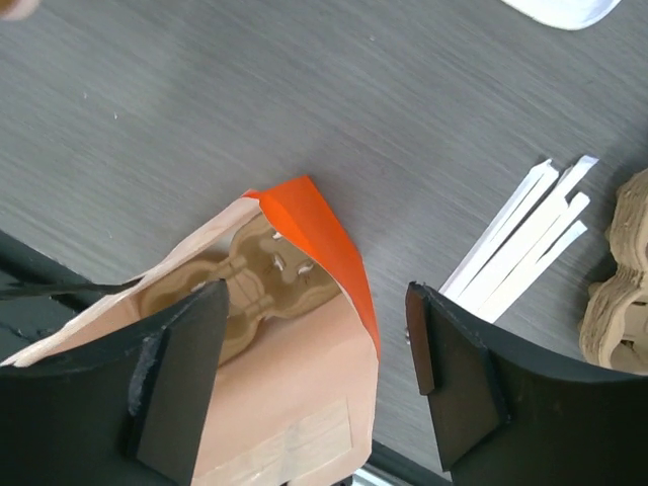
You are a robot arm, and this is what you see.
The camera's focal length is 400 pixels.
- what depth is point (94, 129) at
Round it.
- 40 centimeters
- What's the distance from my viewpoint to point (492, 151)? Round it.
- 41 centimeters
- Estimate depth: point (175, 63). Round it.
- 39 centimeters
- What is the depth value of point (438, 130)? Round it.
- 40 centimeters
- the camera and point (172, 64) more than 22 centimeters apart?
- Yes
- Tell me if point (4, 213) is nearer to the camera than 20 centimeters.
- No
